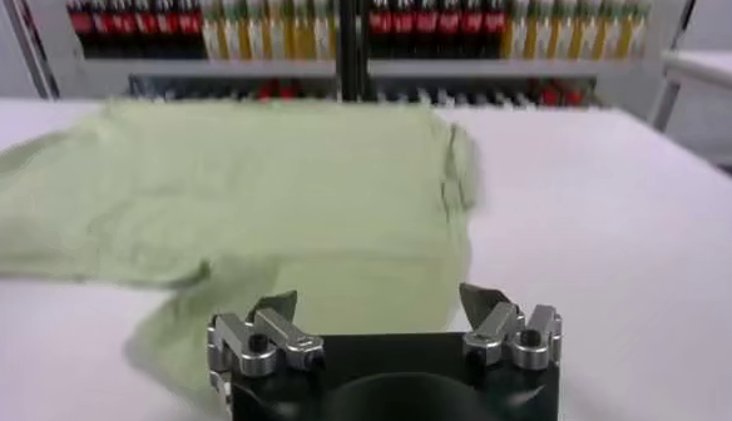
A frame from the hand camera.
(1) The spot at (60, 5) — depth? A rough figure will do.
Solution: approximately 138 centimeters
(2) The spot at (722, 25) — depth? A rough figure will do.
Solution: approximately 190 centimeters
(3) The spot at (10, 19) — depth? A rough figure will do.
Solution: approximately 197 centimeters
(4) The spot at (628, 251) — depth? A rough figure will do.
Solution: approximately 36 centimeters
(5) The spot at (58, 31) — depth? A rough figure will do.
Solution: approximately 142 centimeters
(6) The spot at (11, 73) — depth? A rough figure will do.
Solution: approximately 213 centimeters
